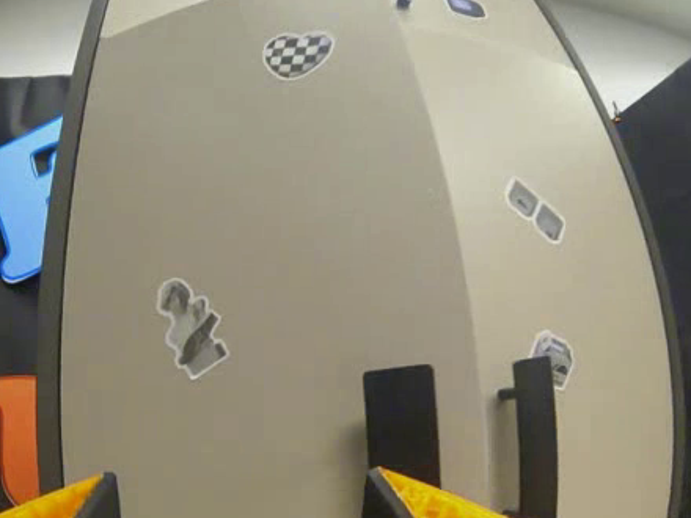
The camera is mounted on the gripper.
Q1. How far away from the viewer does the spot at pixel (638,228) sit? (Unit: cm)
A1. 38.2cm or so.

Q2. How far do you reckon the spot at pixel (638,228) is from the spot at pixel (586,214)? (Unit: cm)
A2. It's about 6.0cm.

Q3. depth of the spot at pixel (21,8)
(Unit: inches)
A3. Estimated at 56.8in.

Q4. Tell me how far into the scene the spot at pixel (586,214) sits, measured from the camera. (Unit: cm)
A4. It's 37.4cm away.

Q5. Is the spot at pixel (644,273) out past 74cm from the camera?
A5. No

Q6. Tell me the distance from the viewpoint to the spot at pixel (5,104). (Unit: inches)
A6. About 31.5in from the camera.

